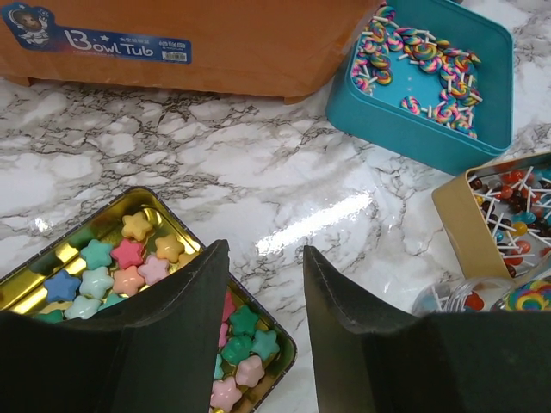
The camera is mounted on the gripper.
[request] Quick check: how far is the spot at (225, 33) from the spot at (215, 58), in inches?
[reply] Looks like 1.1 in.
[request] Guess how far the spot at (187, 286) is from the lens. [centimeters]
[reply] It's 9.6 cm away.
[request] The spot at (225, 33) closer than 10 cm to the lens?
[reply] No
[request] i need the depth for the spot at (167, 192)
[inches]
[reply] That's 11.9 in.
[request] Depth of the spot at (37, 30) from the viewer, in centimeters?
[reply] 22.9 cm.
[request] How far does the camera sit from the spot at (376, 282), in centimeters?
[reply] Roughly 32.0 cm from the viewpoint.
